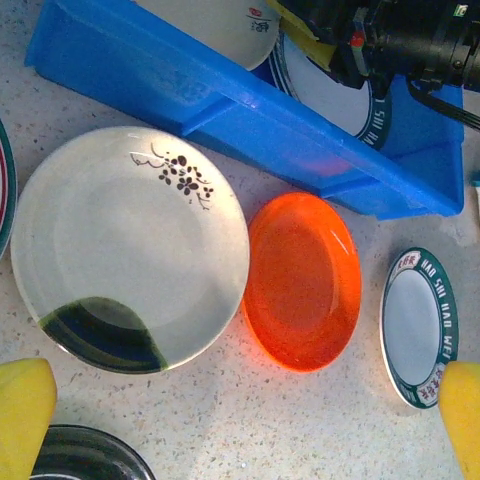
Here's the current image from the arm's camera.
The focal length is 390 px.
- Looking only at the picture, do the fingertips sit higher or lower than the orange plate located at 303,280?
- lower
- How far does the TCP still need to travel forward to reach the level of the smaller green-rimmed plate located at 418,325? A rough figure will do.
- 30 centimeters
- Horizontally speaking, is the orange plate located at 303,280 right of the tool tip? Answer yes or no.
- yes
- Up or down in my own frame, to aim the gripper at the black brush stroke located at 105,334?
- down
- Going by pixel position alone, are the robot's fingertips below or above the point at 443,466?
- above
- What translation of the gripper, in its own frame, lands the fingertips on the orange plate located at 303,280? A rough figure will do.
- right 5 centimeters / down 12 centimeters / forward 23 centimeters
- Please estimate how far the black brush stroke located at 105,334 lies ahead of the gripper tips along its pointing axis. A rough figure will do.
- 11 centimeters
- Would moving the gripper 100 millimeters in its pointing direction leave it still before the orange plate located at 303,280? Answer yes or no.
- yes
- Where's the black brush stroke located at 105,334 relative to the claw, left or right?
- left
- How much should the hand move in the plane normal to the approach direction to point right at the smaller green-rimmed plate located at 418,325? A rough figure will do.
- right 21 centimeters / down 23 centimeters
